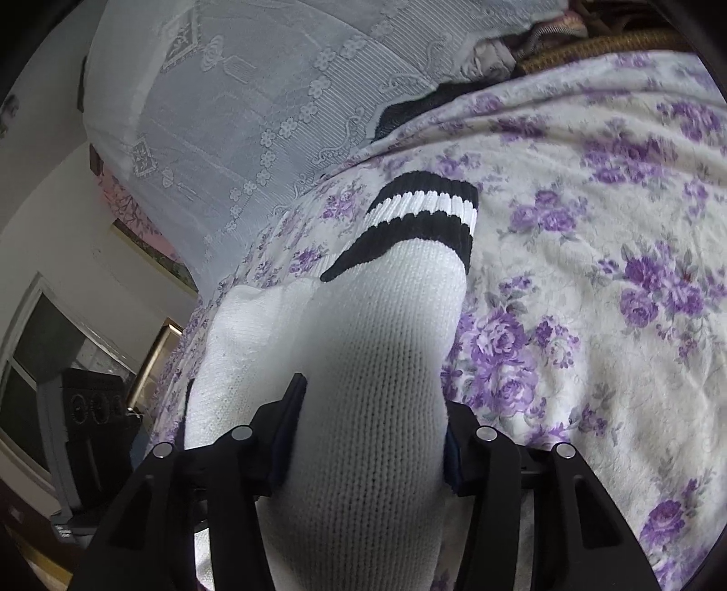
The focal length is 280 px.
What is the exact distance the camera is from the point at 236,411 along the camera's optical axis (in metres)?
0.135

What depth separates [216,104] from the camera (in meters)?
0.439

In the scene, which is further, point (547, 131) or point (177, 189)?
point (177, 189)

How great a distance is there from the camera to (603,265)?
0.271ft

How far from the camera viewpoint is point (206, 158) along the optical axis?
56.9 centimetres

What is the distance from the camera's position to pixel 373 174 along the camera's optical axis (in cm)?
32.2

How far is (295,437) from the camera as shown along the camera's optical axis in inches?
3.25

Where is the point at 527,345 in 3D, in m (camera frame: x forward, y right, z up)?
(0.096, 0.063, -0.014)

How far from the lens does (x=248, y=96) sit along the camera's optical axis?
1.385 feet

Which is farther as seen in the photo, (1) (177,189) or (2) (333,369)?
(1) (177,189)

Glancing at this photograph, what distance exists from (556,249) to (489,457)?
0.316 feet

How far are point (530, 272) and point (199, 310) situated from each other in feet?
3.379

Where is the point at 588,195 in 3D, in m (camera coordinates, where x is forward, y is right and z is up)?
(0.103, 0.116, 0.060)

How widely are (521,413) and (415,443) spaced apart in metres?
0.041

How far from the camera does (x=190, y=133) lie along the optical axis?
1.663 ft

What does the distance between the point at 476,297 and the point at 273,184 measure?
0.644m

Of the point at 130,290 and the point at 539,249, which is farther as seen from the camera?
the point at 130,290
